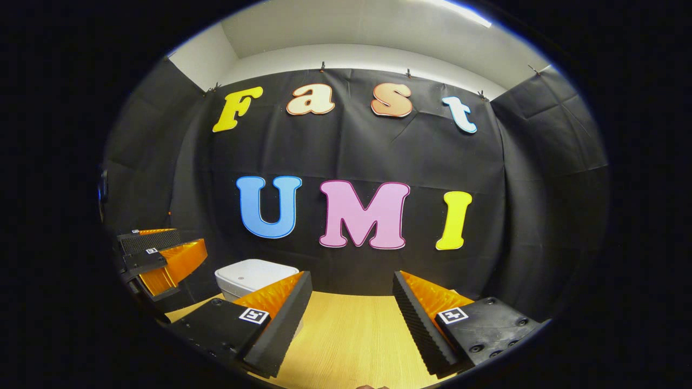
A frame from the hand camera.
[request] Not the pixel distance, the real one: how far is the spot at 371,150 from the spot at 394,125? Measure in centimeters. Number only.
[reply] 20.8
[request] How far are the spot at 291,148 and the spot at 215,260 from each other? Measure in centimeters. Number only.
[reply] 97.0
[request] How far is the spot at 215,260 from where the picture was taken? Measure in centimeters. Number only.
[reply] 82.4
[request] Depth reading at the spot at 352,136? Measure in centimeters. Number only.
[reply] 80.8
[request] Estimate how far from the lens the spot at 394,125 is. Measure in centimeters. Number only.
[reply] 79.7
